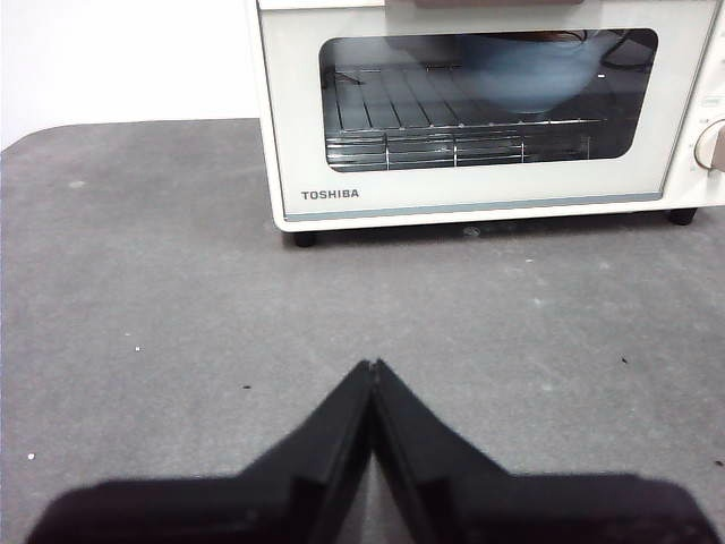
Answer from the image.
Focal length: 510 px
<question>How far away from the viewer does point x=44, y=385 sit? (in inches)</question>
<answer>approximately 11.1 inches</answer>
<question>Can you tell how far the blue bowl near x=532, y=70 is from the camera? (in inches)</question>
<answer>approximately 13.0 inches</answer>
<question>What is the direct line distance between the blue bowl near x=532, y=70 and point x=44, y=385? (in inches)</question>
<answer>approximately 13.5 inches</answer>
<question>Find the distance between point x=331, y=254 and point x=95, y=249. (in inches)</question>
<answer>approximately 7.2 inches</answer>
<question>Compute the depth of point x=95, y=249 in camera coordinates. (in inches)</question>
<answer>approximately 15.8 inches</answer>
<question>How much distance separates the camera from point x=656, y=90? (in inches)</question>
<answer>approximately 13.5 inches</answer>
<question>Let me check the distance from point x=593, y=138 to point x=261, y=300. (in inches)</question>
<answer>approximately 10.0 inches</answer>
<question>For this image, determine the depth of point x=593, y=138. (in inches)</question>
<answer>approximately 14.1 inches</answer>
